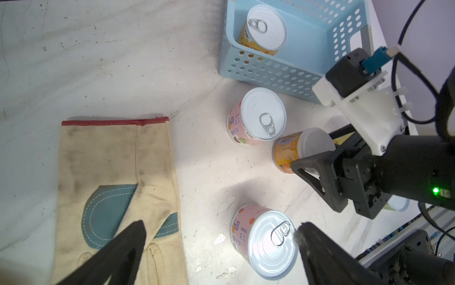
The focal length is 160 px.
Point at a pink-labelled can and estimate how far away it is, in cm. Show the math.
Pixel: (256, 118)
Endpoints: (239, 102), (276, 138)
Size in pixels = √((276 - 239)² + (138 - 102)²) = 52 px
Real size ≈ 7.2 cm
Depth = focal length · real size / size in pixels = 160 · 7.2 / 52 = 22.2 cm
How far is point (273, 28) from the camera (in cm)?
26.8
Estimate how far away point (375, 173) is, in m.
0.164
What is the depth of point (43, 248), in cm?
18.1
